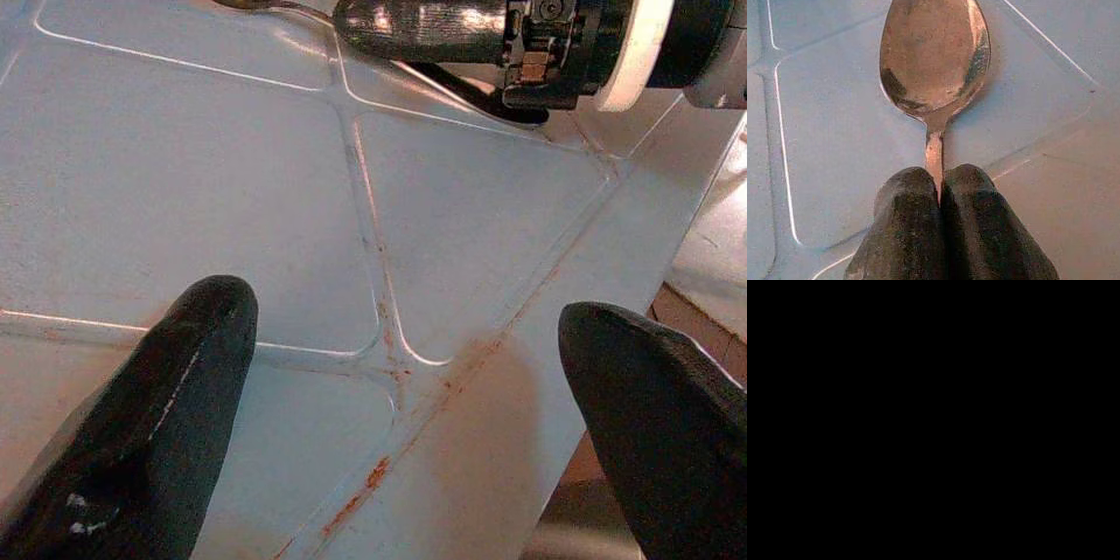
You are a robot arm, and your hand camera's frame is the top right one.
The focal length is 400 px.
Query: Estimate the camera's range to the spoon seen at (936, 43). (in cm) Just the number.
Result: 14.4
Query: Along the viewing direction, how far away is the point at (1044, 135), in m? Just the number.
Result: 0.126
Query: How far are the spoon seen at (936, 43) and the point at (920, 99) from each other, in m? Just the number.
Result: 0.023
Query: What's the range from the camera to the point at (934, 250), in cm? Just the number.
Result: 6.5
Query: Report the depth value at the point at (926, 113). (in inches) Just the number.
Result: 5.2
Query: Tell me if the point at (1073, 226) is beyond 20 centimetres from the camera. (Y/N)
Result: N
